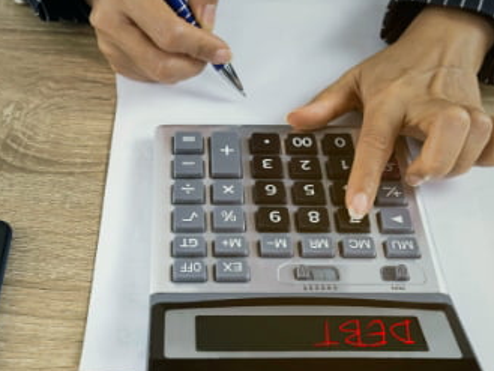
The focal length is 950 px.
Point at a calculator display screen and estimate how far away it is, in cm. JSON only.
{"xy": [310, 334], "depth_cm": 42.2}
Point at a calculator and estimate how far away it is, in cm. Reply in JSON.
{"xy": [293, 275], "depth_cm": 44.0}
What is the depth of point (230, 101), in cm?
52.6
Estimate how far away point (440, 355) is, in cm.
41.6
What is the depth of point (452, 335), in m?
0.423
